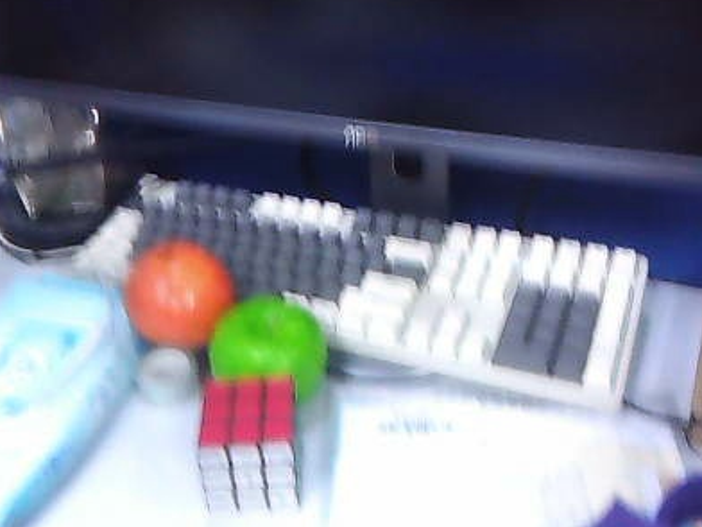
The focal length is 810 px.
depth reading for pixel x=235, y=196 = 702 millimeters
depth reading for pixel x=607, y=246 = 648 millimeters
depth reading for pixel x=131, y=441 = 544 millimeters
depth reading for pixel x=475, y=79 = 473 millimeters
depth reading for pixel x=378, y=85 = 496 millimeters
depth reading for pixel x=384, y=223 = 652 millimeters
